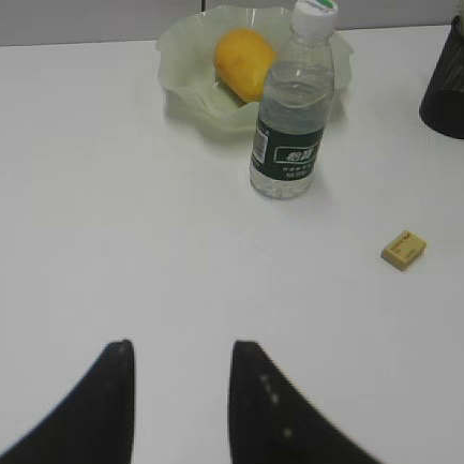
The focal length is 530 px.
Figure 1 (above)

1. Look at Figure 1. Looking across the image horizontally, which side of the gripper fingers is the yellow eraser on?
right
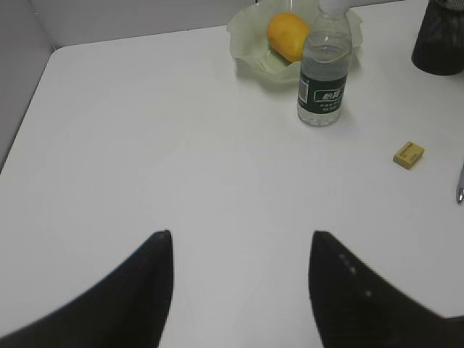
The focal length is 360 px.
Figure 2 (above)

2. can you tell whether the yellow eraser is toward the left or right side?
right
